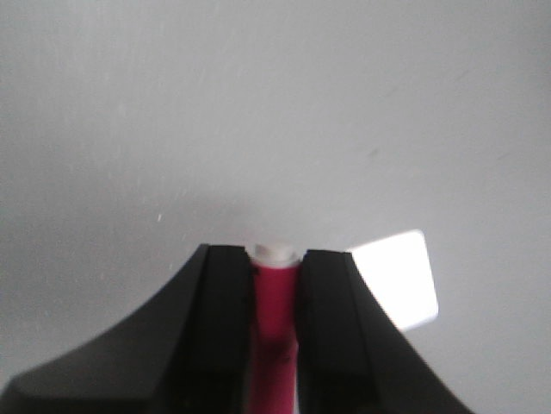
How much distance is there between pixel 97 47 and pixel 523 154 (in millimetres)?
163

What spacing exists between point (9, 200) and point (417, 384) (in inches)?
5.24

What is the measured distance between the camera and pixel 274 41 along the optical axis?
149 millimetres

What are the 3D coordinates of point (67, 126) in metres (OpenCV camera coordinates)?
(-0.069, -0.020, 0.140)

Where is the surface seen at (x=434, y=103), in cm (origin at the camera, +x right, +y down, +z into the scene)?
(6.0, -3.2, 16.2)

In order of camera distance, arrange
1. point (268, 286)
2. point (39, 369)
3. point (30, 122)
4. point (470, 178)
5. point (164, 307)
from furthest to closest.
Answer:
1. point (470, 178)
2. point (30, 122)
3. point (268, 286)
4. point (164, 307)
5. point (39, 369)

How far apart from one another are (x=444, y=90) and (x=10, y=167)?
155mm

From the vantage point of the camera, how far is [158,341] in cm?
7.3

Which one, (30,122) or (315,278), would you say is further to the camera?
(30,122)

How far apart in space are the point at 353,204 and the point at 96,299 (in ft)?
0.320

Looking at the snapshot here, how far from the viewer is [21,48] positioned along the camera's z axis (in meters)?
0.135

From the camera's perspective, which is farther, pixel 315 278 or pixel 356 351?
pixel 315 278

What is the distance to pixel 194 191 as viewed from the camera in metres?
0.149

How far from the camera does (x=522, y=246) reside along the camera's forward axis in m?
0.174

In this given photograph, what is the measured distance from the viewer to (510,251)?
173 millimetres

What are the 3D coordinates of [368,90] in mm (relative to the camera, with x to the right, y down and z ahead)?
(34, -36, 157)

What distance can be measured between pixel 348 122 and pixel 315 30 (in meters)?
0.034

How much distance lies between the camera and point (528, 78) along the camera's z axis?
167 millimetres

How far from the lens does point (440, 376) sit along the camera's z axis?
0.172 metres

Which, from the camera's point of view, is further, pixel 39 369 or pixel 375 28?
pixel 375 28

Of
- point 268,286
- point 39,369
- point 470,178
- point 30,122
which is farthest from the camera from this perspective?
point 470,178

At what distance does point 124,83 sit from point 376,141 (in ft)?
0.301

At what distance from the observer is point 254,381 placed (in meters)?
0.108
